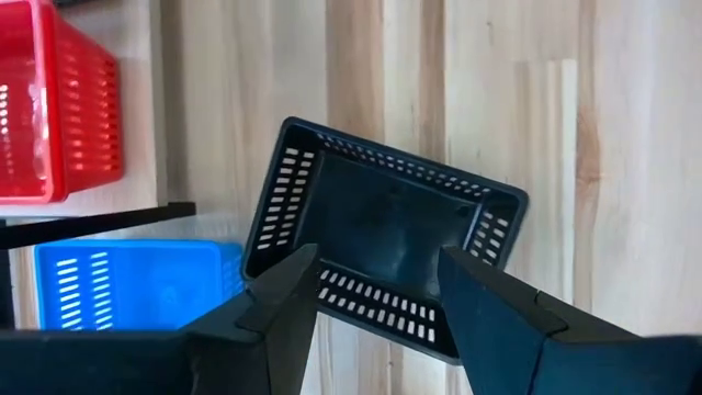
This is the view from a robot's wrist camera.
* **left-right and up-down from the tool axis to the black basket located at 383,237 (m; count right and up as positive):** [0.012, -0.065]
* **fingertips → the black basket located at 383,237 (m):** 0.166
